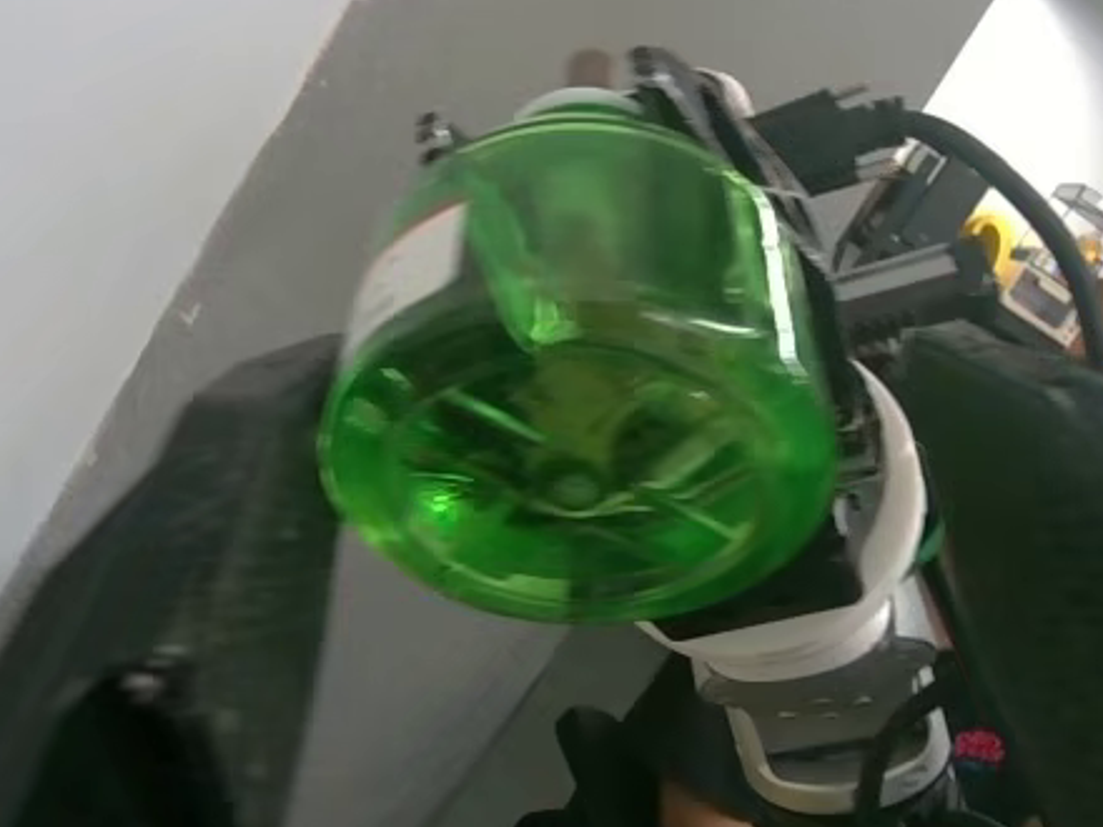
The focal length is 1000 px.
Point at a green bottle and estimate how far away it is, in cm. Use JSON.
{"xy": [580, 424], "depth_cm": 8.3}
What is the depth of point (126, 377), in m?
0.695
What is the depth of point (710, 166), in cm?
10.3
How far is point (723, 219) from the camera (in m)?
0.097
